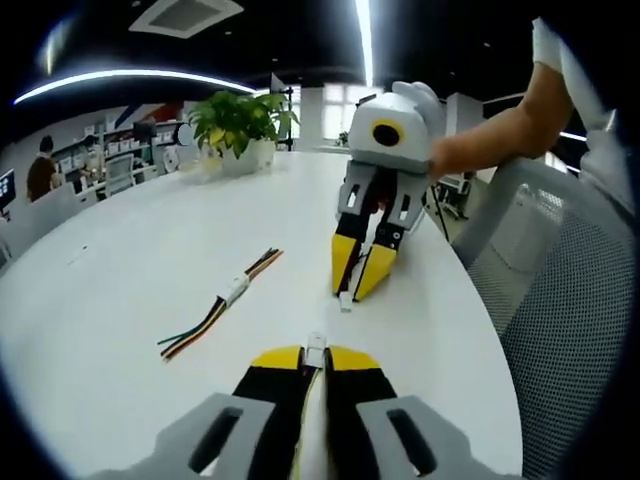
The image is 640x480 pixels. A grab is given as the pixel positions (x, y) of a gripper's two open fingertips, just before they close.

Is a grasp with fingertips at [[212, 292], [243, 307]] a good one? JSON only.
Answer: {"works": true}

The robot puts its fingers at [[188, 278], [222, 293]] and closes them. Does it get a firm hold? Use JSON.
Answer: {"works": false, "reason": "misses"}

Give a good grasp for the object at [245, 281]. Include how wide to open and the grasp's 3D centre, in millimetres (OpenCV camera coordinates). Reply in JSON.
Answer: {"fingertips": [[213, 293], [243, 305]], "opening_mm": 32, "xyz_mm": [-71, 40, 157]}

